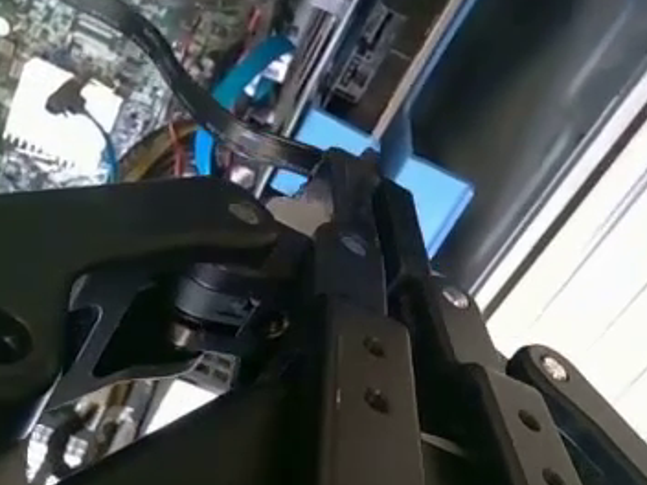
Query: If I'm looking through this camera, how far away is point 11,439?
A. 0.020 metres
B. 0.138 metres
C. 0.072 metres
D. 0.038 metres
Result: C. 0.072 metres
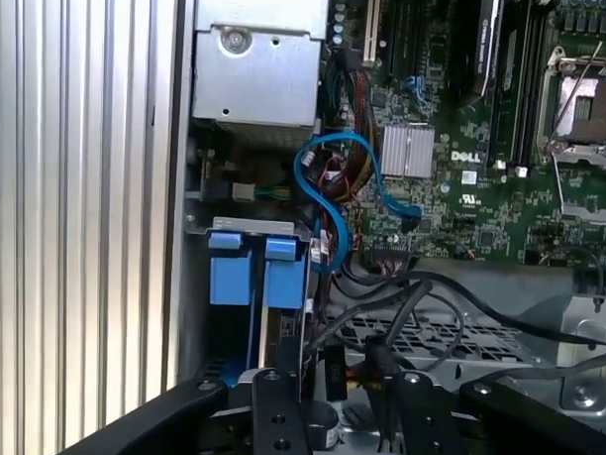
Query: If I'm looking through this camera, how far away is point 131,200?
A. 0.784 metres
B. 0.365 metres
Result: B. 0.365 metres
